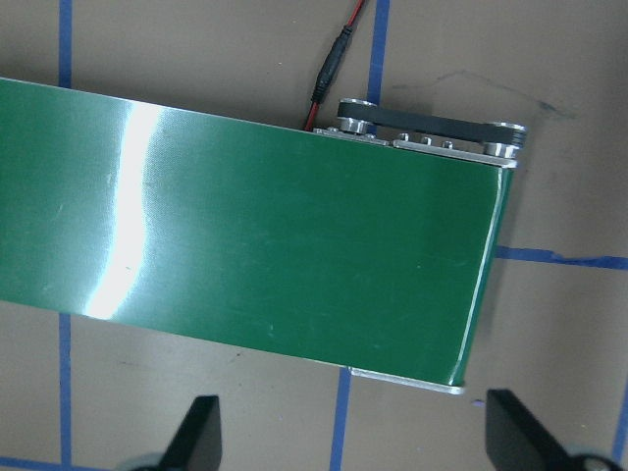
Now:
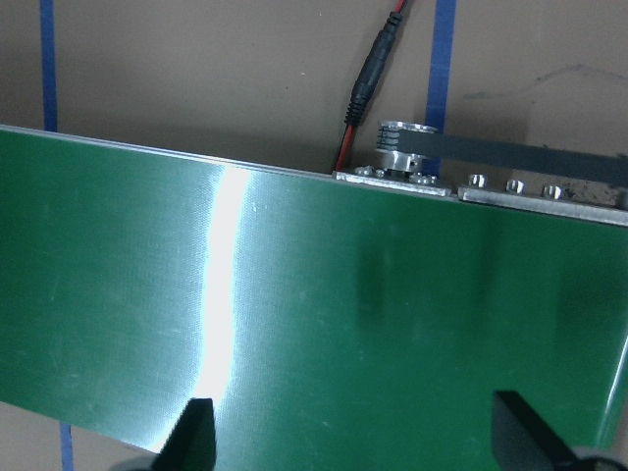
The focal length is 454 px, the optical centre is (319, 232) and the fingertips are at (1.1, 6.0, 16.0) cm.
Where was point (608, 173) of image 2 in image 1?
[480, 133]
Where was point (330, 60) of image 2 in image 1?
[300, 55]
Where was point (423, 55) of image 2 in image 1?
[365, 56]
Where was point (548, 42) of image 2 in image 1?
[445, 55]
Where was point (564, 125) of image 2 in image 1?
[455, 108]
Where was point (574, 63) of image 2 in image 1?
[460, 69]
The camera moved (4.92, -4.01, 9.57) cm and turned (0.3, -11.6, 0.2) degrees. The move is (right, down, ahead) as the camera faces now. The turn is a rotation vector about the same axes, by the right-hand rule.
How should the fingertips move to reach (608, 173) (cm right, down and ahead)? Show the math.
Match in image 1: (480, 133)
Lens distortion: small
Without the rotation = (480, 133) rotated by (-0.3, 11.6, -0.2) degrees = (592, 125)
Shift in y = 125 - 173 = -48 px
Pixels from centre = 125 - 232 = -107 px
Depth = (focal length × move down - pixels from centre × move ahead) / shift = (454 × (-4.01) - (-107) × 9.57) / (-48) = (-1820.54 - (-1023.99)) / (-48) = -796.55 / (-48) = 16.6 cm
Right of the camera = (x - centre x) × depth / focal length = (608 - 319) × 16.6 / 454 = 10.6 cm
Down from the camera = (y - centre y) × depth / focal length = (173 - 232) × 16.6 / 454 = -2.2 cm
Offset = (right, down, depth) - fingertips = (10.6, -2.2, 16.6) - (1.1, 6.0, 16.0) = (9.5, -8.2, 0.6) cm
Between the fingers? no
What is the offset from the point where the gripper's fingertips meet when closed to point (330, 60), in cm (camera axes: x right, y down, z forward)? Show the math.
Match in image 1: (300, 55)
Lens distortion: small
Without the rotation = (300, 55) rotated by (-0.3, 11.6, -0.2) degrees = (392, 56)
Shift in x = 392 - 330 = 62 px
Pixels from centre = 392 - 319 = 73 px
Depth = (focal length × move right - pixels from centre × move ahead) / shift = (454 × 4.92 - 73 × 9.57) / 62 = (2233.68 - 698.61) / 62 = 1535.07 / 62 = 24.8 cm
Right of the camera = (x - centre x) × depth / focal length = (330 - 319) × 24.8 / 454 = 0.6 cm
Down from the camera = (y - centre y) × depth / focal length = (60 - 232) × 24.8 / 454 = -9.4 cm
Offset = (right, down, depth) - fingertips = (0.6, -9.4, 24.8) - (1.1, 6.0, 16.0) = (-0.5, -15.4, 8.8) cm
Between the fingers? no
